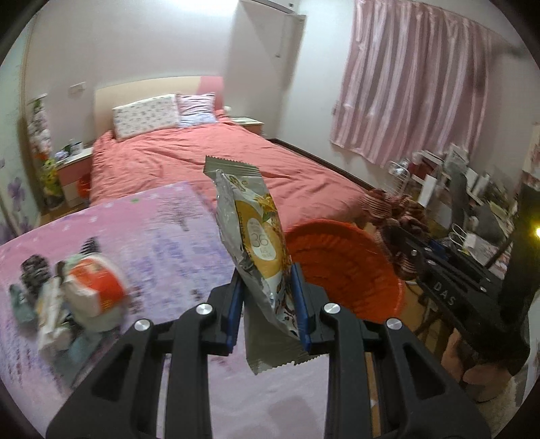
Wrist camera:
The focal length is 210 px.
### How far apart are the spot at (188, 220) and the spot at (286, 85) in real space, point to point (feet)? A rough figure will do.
10

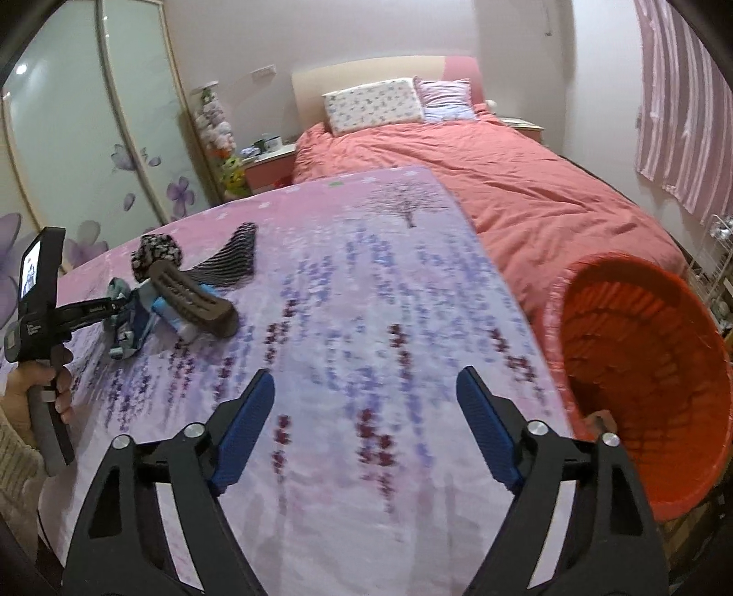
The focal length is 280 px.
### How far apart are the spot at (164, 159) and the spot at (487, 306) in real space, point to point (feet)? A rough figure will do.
7

